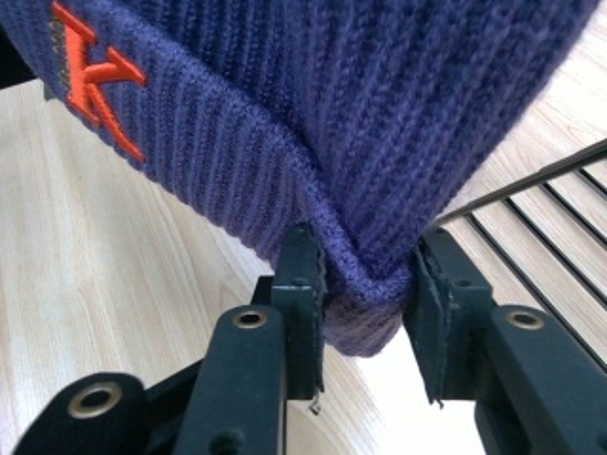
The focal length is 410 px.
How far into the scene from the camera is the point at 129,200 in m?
0.299

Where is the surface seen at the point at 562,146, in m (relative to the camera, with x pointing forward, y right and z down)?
(0.293, 0.193, -0.060)

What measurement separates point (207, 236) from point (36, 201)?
0.434 feet

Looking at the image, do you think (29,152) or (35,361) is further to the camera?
(29,152)

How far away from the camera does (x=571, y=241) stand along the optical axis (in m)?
0.248

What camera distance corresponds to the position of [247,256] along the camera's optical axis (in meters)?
0.263

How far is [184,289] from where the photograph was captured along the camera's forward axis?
25.4cm

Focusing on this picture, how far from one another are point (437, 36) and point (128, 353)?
0.758ft

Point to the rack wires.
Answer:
[596, 150]

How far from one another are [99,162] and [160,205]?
0.072 metres

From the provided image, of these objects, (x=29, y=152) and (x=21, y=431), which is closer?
(x=21, y=431)

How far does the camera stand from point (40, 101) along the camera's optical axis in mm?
370

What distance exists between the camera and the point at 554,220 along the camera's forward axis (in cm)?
25.8

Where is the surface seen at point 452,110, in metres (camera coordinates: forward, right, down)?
(0.064, 0.024, -0.019)

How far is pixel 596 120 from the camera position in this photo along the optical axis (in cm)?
30.7

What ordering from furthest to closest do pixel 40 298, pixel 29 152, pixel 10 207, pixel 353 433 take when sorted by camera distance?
pixel 29 152, pixel 10 207, pixel 40 298, pixel 353 433

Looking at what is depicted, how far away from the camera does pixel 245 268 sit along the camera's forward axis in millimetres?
259
